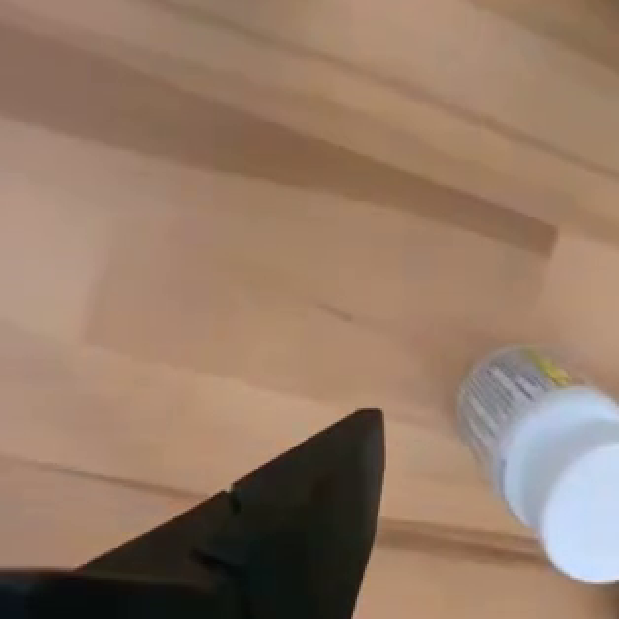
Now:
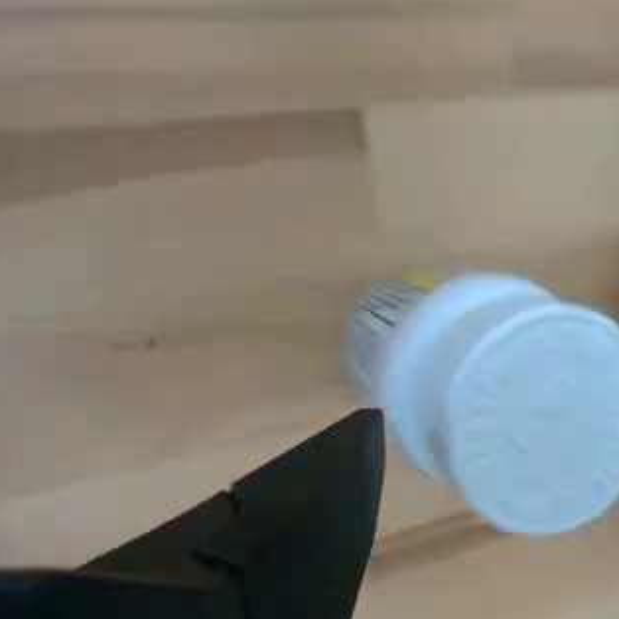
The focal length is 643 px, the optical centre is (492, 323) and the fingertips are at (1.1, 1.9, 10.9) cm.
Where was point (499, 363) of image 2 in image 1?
[600, 461]
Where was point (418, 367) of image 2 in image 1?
[542, 434]
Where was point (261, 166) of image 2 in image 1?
[475, 235]
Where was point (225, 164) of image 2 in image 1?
[452, 223]
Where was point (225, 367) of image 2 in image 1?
[382, 355]
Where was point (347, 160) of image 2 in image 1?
[532, 257]
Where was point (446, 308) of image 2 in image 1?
[571, 409]
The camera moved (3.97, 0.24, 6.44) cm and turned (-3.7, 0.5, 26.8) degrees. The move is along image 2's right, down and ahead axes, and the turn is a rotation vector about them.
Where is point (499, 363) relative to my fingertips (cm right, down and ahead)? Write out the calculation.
Same point in image 1: (600, 461)
Lens distortion: small
Corrected for the turn = (600, 461) rotated by (3.7, -0.5, -26.8) degrees = (634, 358)
Shift in x = 634 - 499 = 135 px
Pixels from centre = 634 - 492 = 142 px
Depth = (focal length * move right - pixels from centre * move ahead) / shift = (643 * 3.97 - 142 * 6.44) / 135 = (2552.71 - 914.48) / 135 = 1638.23 / 135 = 12.1 cm
Right of the camera = (x - centre x) * depth / focal length = (499 - 492) * 12.1 / 643 = 0.1 cm
Down from the camera = (y - centre y) * depth / focal length = (363 - 323) * 12.1 / 643 = 0.8 cm
Offset = (right, down, depth) - fingertips = (0.1, 0.8, 12.1) - (1.1, 1.9, 10.9) = (-1.0, -1.1, 1.2) cm
Is that point where the fingertips would close? maybe
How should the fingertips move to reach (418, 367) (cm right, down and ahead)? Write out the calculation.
Same point in image 1: (542, 434)
Lens distortion: small
Corrected for the turn = (542, 434) rotated by (3.7, -0.5, -26.8) degrees = (571, 360)
Shift in x = 571 - 418 = 153 px
Pixels from centre = 571 - 492 = 79 px
Depth = (focal length * move right - pixels from centre * move ahead) / shift = (643 * 3.97 - 79 * 6.44) / 153 = (2552.71 - 508.76) / 153 = 2043.95 / 153 = 13.4 cm
Right of the camera = (x - centre x) * depth / focal length = (418 - 492) * 13.4 / 643 = -1.5 cm
Down from the camera = (y - centre y) * depth / focal length = (367 - 323) * 13.4 / 643 = 0.9 cm
Offset = (right, down, depth) - fingertips = (-1.5, 0.9, 13.4) - (1.1, 1.9, 10.9) = (-2.6, -1.0, 2.5) cm
Is that point where the fingertips would close? no
